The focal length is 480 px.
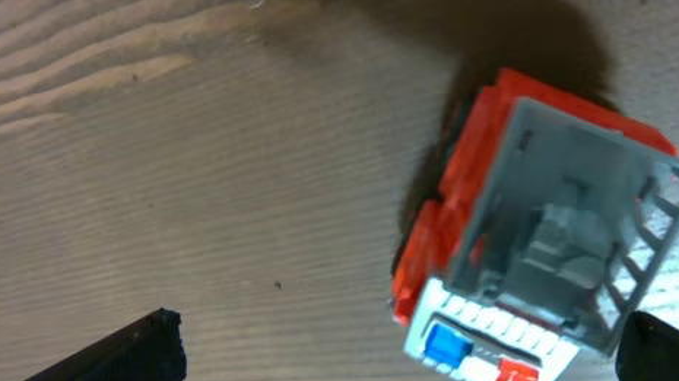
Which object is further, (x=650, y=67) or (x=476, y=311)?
(x=650, y=67)

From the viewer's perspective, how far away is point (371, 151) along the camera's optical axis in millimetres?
183

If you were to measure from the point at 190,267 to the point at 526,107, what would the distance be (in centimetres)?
18.2

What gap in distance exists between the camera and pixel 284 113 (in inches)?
7.46

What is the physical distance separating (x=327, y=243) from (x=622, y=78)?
0.419ft

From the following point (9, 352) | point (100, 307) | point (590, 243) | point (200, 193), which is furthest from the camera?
point (9, 352)

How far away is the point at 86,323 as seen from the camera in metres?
0.271

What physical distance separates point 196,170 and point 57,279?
11.4 cm

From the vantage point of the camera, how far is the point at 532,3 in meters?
0.146

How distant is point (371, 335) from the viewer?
0.212 metres

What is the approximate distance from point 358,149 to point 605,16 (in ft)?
0.318

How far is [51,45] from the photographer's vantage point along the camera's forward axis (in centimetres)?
21.6

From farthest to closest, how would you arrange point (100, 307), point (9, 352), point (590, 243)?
point (9, 352) > point (100, 307) > point (590, 243)

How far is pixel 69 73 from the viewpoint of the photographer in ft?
0.717

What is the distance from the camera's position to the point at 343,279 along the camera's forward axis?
0.679ft

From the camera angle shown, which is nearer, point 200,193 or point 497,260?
point 497,260

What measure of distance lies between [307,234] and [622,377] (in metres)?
0.137

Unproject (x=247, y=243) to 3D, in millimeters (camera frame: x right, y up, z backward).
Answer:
(-40, -23, -217)

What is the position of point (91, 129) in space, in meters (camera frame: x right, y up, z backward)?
(-0.111, 0.028, -0.225)

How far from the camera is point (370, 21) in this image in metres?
0.166

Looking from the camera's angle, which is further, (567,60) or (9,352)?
(9,352)

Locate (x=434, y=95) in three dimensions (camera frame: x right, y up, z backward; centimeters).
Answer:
(3.4, 3.4, -16.7)

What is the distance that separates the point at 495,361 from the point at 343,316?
10.6 cm
